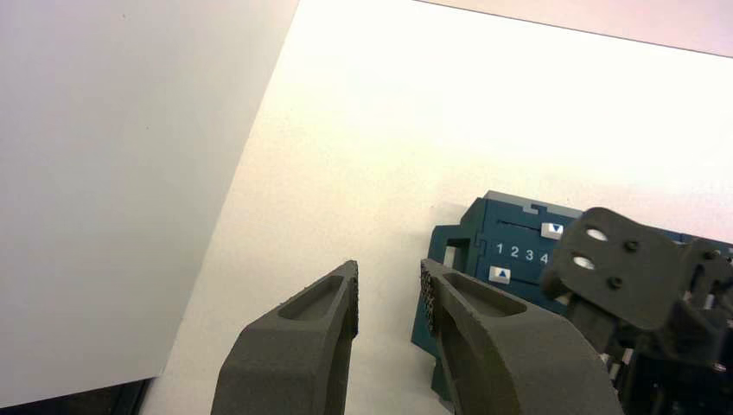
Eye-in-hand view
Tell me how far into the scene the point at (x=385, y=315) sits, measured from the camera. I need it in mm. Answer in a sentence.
It's roughly 440 mm from the lens.

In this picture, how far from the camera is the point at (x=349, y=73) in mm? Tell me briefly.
551 mm, roughly.

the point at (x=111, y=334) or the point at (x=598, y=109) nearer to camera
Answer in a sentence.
It looks like the point at (x=111, y=334) is nearer.

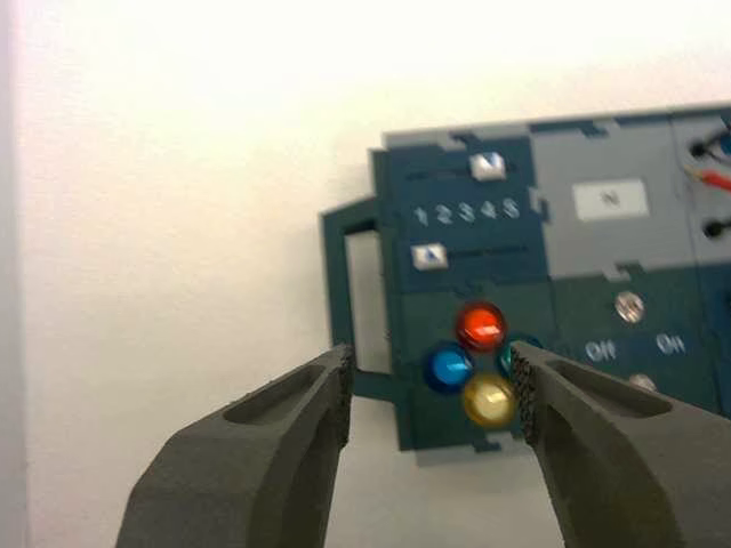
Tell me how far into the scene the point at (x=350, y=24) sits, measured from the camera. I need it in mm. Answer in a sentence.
It's roughly 442 mm from the lens.

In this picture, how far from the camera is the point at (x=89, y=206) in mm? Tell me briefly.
434 mm, roughly.

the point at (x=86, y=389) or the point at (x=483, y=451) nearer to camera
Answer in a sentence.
It looks like the point at (x=483, y=451) is nearer.

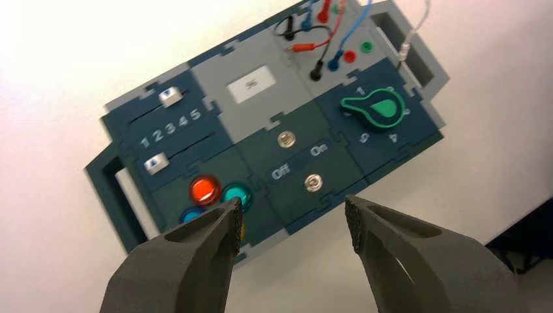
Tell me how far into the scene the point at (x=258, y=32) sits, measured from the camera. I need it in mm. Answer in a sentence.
It's roughly 321 mm from the lens.

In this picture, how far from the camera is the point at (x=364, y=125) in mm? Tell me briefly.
303 mm, roughly.

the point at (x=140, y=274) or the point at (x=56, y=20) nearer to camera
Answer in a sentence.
It looks like the point at (x=140, y=274) is nearer.

